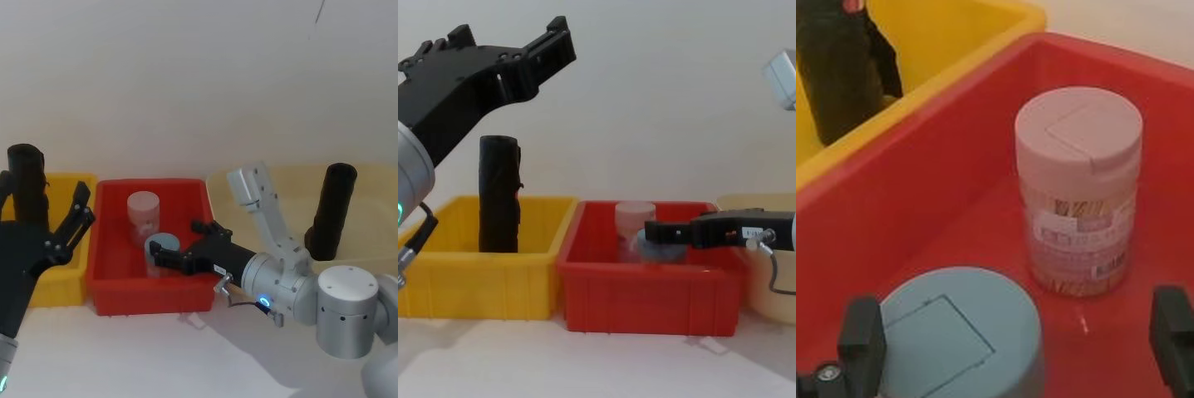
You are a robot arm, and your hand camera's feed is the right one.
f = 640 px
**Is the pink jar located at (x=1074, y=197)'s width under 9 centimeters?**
Yes

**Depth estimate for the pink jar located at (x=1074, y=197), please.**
24.0 centimeters

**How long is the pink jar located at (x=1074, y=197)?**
9.0 centimeters

